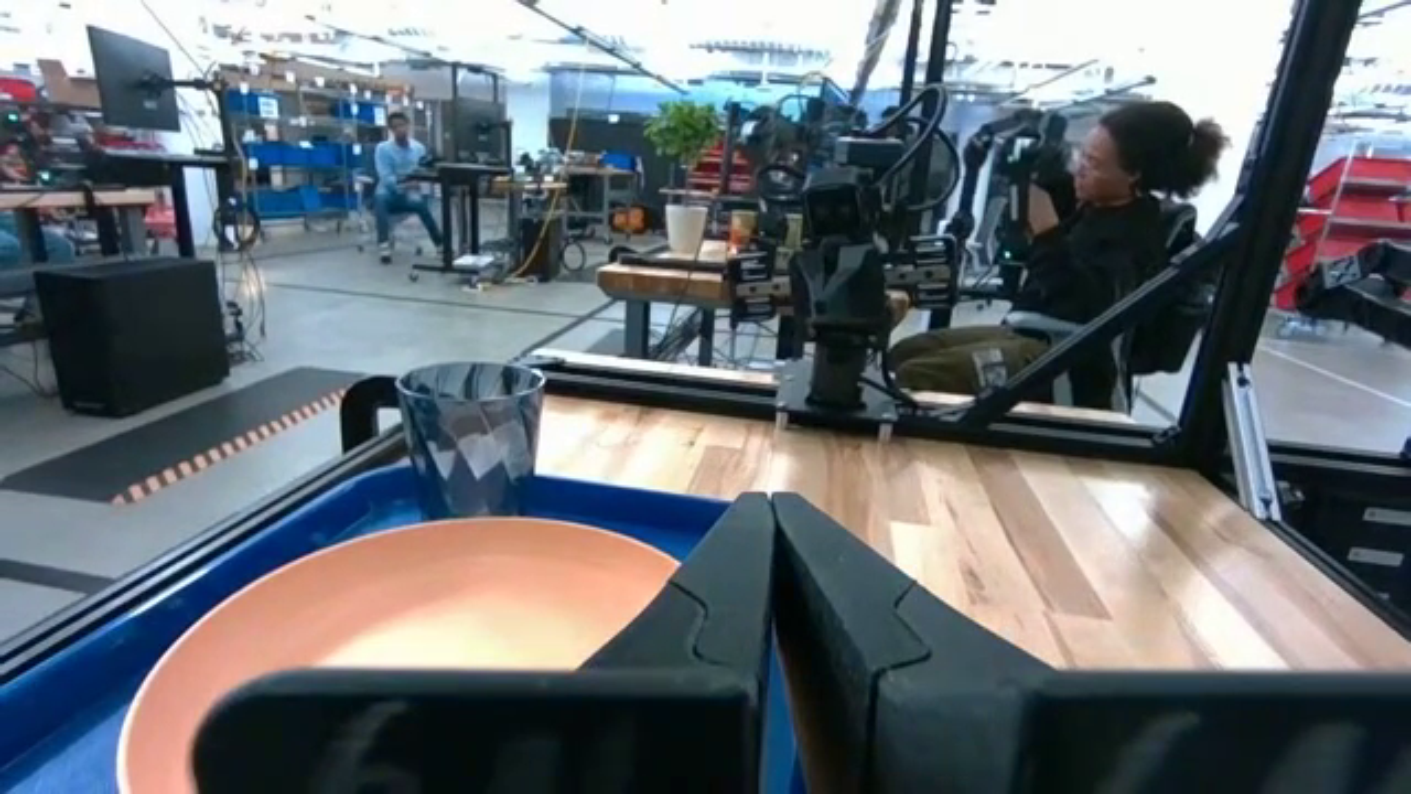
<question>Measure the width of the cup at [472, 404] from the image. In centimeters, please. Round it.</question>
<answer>8 cm</answer>
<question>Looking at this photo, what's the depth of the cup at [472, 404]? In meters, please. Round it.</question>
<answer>0.42 m</answer>
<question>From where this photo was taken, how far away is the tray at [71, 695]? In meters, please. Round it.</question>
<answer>0.32 m</answer>
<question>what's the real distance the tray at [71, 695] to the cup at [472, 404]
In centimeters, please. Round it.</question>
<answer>22 cm</answer>
